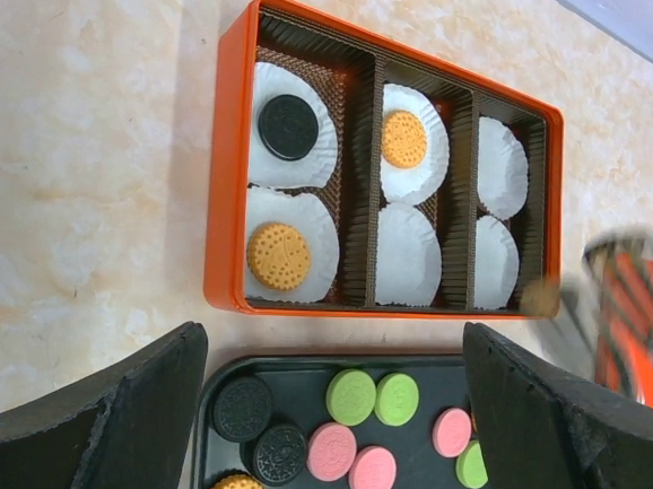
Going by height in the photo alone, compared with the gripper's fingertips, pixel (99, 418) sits lower.
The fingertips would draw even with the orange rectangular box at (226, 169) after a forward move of 16.9 centimetres.
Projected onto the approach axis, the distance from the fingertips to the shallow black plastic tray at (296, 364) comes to 9.9 centimetres.
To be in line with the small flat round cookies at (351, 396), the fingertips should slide 1.5 centimetres right.
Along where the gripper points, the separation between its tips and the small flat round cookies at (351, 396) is 9.3 centimetres.
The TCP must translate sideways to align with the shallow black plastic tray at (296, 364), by 2.7 centimetres left.
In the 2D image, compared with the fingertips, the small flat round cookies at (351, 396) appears lower.
